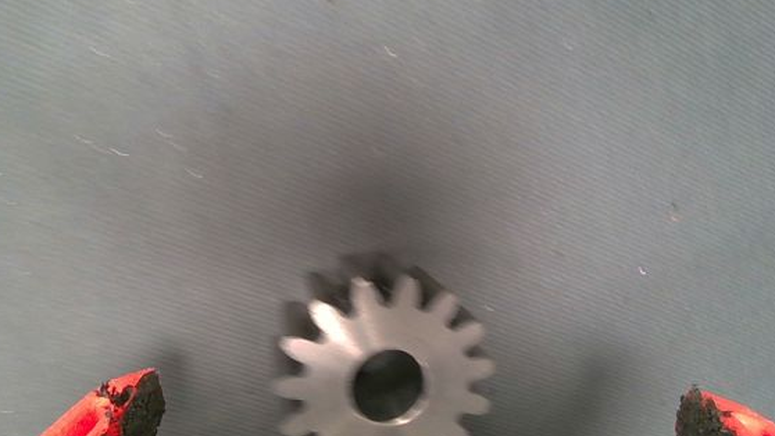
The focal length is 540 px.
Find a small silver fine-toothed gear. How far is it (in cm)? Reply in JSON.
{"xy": [377, 328], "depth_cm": 10.5}
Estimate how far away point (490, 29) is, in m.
0.120
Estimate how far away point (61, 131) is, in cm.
10.8
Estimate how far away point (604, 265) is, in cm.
13.8
